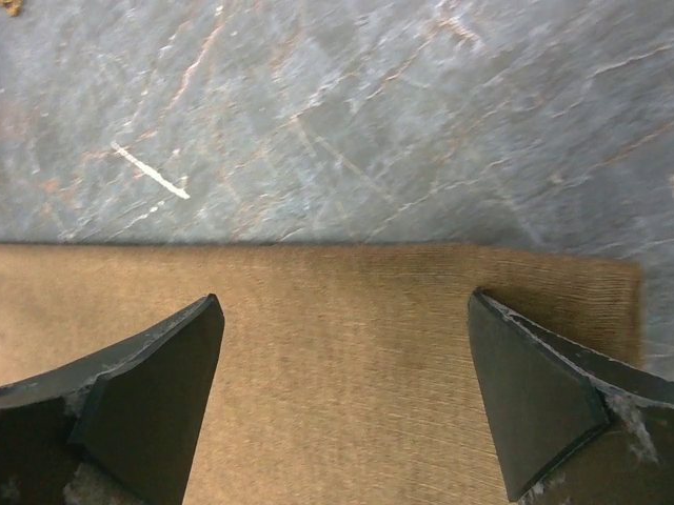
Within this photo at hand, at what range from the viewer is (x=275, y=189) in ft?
0.64

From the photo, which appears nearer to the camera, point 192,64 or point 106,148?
point 192,64

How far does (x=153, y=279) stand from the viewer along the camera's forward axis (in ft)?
0.82

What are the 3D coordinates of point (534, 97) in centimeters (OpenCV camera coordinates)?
(6.0, -4.7, 13.7)

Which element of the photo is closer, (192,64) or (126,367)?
(126,367)

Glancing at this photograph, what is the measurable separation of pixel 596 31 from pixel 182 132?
0.18m

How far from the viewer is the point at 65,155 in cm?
28.6

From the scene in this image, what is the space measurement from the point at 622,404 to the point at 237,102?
185 mm

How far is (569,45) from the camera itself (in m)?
0.13

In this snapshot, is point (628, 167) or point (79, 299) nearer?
point (628, 167)

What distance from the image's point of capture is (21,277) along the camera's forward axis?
1.101 ft

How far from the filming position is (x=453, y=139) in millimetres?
152

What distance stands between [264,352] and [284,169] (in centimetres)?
8.3

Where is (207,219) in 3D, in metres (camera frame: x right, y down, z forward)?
(-0.062, -0.016, 0.221)

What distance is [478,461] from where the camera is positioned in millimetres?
157

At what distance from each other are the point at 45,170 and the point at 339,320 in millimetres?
238

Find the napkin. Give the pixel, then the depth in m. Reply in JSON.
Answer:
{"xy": [348, 347], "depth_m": 0.183}

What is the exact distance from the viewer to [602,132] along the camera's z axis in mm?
127
